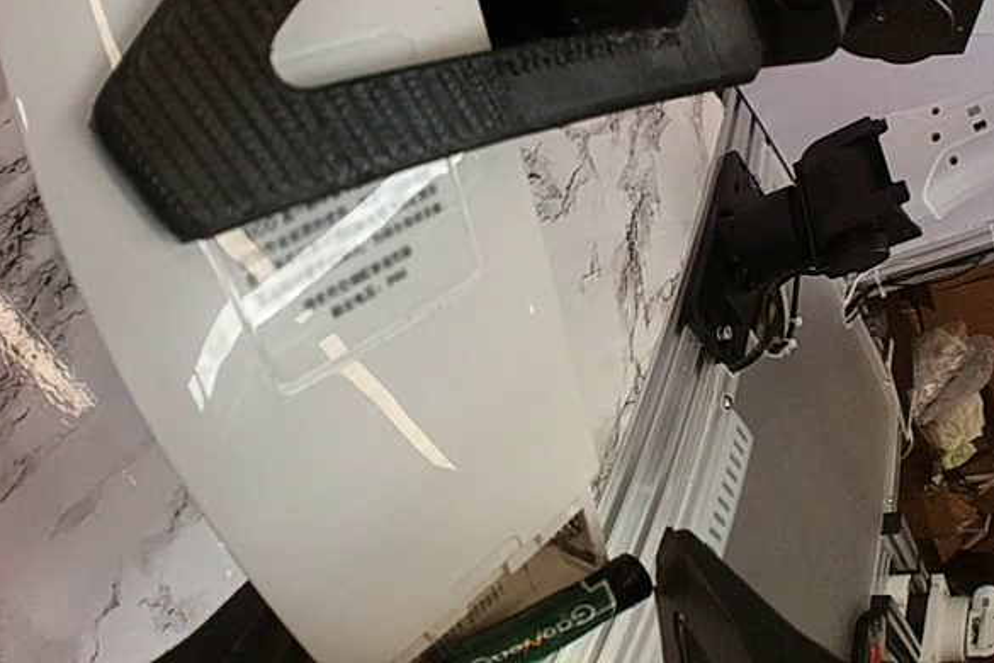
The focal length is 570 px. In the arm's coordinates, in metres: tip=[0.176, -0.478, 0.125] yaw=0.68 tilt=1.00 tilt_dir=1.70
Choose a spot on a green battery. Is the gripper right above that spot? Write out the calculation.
Green battery: at (621, 585)
Spot straight below the gripper: (492, 565)
Gap right in the image ≈ 0.015 m
Gap up in the image ≈ -0.005 m
Image right, in the arm's axes = (cos(yaw), sin(yaw)) = (cos(0.68), sin(0.68)) = (0.778, 0.629)
Image up, in the arm's axes = (-sin(yaw), cos(yaw)) = (-0.629, 0.778)
Move = gap right × image right + gap up × image up = 0.015 × (0.778, 0.629) + (-0.005) × (-0.629, 0.778) = (0.015, 0.006) m
New position = tip + move = (0.176, -0.478) + (0.015, 0.006) = (0.191, -0.472) m
Length of the move = √(0.015² + 0.006²) = 0.016 m
Lined up (within 0.02 m)? 0.016 < 0.02, so yes
